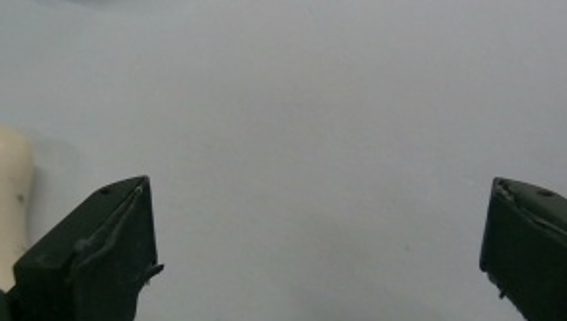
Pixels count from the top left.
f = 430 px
Q: Please estimate how far the spot at pixel column 12, row 82 lies from the spot at pixel column 69, row 179. (Unit: m)
A: 0.066 m
Q: Please estimate how far the spot at pixel column 24, row 320 lies from the spot at pixel column 61, row 67. (Unit: m)
A: 0.177 m
Q: Please estimate how far the spot at pixel column 164, row 2 lies from the spot at pixel column 291, row 193. (Unit: m)
A: 0.138 m
